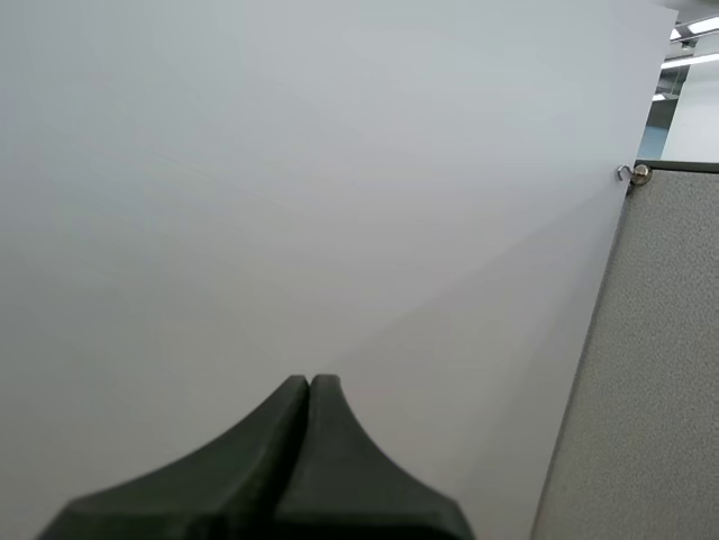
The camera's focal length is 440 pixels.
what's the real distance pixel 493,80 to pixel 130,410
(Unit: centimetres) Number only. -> 44.4
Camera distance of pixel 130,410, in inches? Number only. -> 15.9
